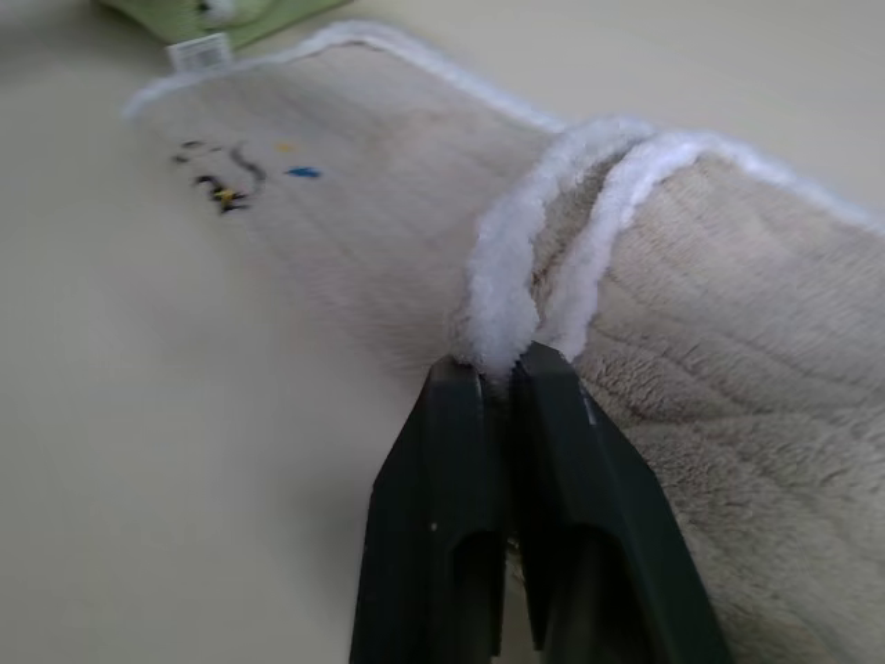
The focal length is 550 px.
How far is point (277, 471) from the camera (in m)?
0.12
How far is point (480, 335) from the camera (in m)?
0.08
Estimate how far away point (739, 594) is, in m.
0.07
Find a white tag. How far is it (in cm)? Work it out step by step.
Pixel: (208, 54)
Edges: (173, 63), (229, 48)
Span in the image = sqrt((229 - 173)**2 + (63 - 48)**2) = 58 px
Real span ~ 2.6 cm
Distance from the camera = focal length * real span / span in the image = 550 * 2.6 / 58 = 24.7 cm
